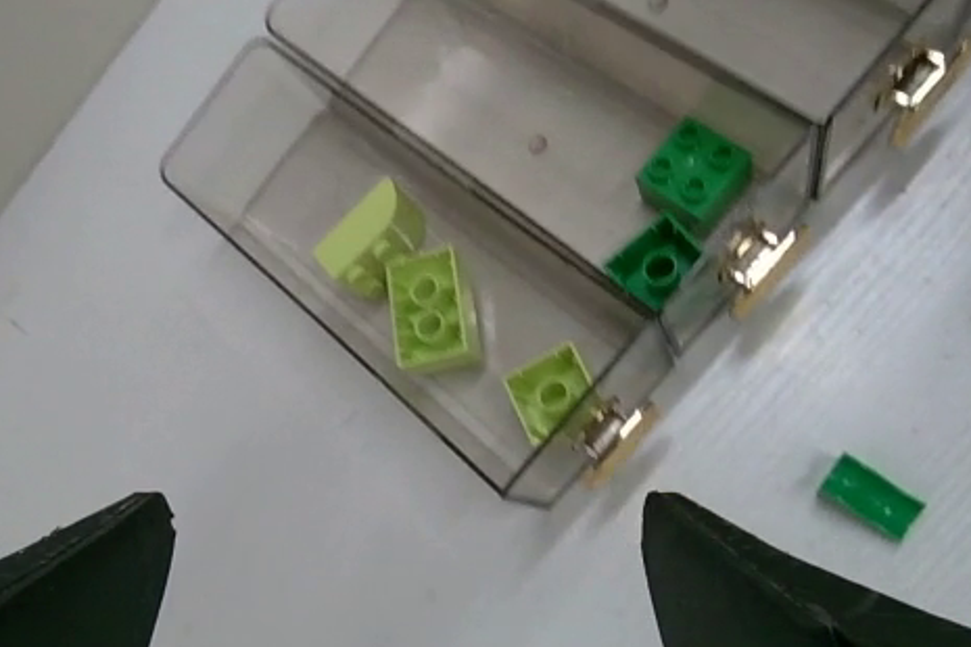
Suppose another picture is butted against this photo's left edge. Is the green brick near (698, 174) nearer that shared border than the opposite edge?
no

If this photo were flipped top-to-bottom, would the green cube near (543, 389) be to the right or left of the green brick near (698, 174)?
left

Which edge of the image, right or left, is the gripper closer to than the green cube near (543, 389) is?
left

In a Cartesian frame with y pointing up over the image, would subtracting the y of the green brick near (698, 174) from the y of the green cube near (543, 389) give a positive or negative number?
negative

